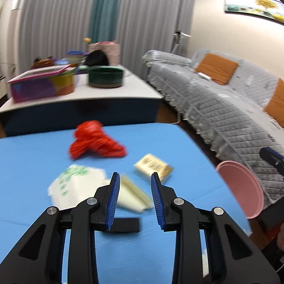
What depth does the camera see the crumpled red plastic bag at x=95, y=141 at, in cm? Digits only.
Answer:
29.2
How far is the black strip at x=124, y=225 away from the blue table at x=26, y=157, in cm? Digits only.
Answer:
30.9
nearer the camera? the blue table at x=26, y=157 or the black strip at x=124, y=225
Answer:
black strip
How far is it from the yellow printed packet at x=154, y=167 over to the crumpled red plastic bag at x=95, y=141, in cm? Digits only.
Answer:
14.5
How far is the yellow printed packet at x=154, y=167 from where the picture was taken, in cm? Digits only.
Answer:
29.2
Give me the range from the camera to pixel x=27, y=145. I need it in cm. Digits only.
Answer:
29.3
